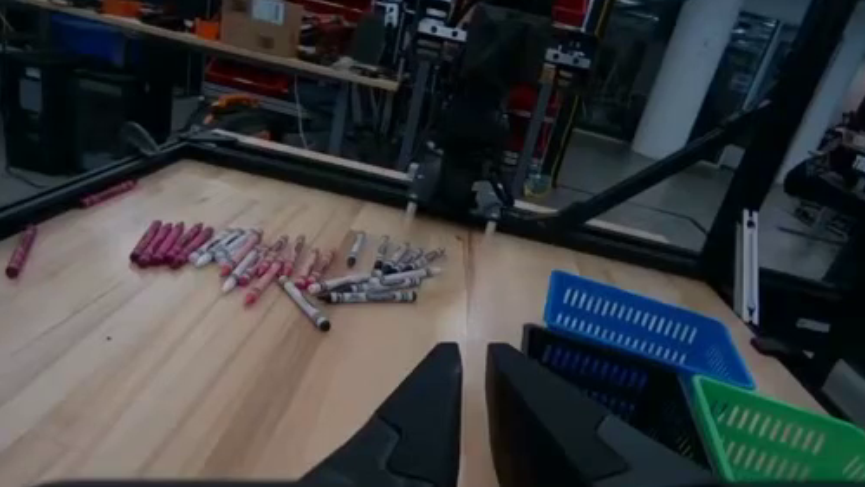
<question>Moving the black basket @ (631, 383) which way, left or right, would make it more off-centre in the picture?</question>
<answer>right</answer>
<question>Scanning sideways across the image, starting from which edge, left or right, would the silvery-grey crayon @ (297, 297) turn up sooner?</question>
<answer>left</answer>
